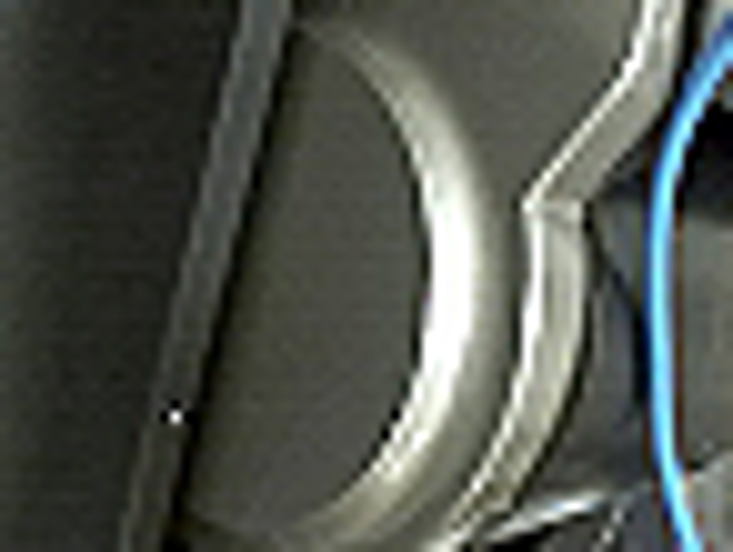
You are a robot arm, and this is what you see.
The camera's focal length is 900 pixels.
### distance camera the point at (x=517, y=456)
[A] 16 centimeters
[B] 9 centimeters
[A] 16 centimeters

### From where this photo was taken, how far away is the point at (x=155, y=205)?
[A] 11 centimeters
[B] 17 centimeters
[B] 17 centimeters

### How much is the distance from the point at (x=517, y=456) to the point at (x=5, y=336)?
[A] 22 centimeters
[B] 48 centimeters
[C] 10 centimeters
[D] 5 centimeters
[C] 10 centimeters

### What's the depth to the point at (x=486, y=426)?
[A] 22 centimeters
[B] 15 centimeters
[B] 15 centimeters

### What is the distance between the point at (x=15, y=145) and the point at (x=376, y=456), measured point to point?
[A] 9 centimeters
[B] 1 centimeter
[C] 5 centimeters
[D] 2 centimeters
[A] 9 centimeters

